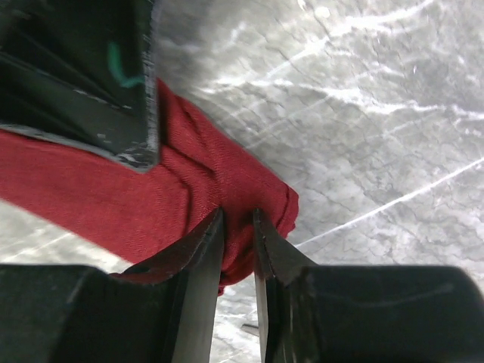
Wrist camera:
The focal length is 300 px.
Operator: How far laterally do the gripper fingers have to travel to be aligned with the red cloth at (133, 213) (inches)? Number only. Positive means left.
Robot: +2.3
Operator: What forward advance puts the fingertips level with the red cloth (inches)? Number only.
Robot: 0.4
